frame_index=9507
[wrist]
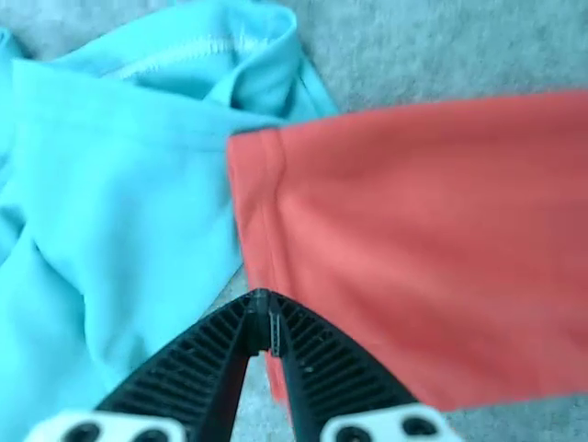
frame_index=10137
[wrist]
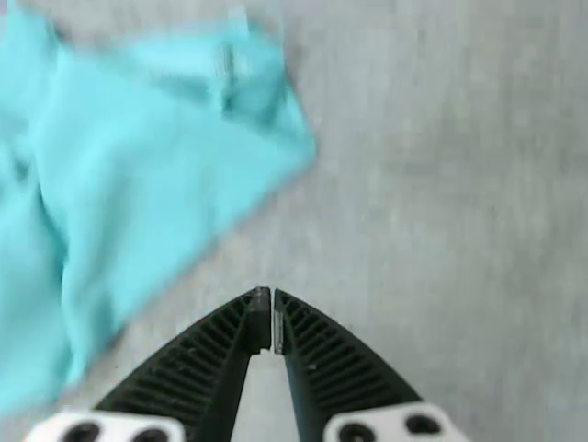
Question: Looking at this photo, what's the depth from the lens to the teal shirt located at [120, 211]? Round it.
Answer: The teal shirt located at [120, 211] appears at a camera distance of 21 centimetres.

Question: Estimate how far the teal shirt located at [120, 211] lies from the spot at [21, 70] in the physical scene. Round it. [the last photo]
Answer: Measured in 3D, the distance from the spot at [21, 70] to the teal shirt located at [120, 211] is 8 centimetres.

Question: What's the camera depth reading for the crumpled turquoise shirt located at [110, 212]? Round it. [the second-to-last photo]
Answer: The camera is separated from the crumpled turquoise shirt located at [110, 212] by 15 centimetres.

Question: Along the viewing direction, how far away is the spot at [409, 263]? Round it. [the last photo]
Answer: The photo places the spot at [409, 263] at a depth of 22 centimetres.

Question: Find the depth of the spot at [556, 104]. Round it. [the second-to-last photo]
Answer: The depth of the spot at [556, 104] is 15 centimetres.

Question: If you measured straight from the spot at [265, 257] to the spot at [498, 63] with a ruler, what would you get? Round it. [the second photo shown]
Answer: Measured in 3D, the distance from the spot at [265, 257] to the spot at [498, 63] is 14 centimetres.

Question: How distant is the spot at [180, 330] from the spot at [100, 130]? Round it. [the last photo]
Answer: The segment joining the spot at [100, 130] and the spot at [180, 330] has a length of 11 centimetres.

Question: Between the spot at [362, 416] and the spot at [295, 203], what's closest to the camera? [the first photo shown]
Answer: Between the spot at [362, 416] and the spot at [295, 203], the one that comes first in depth is the spot at [362, 416].

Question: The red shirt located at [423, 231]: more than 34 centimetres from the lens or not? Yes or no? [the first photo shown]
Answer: No

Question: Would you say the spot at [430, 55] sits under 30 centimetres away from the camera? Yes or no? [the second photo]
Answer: Yes

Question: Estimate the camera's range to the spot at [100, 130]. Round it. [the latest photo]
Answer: The photo places the spot at [100, 130] at a depth of 20 centimetres.

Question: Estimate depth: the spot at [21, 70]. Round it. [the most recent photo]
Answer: The estimated depth of the spot at [21, 70] from the camera is 20 centimetres.

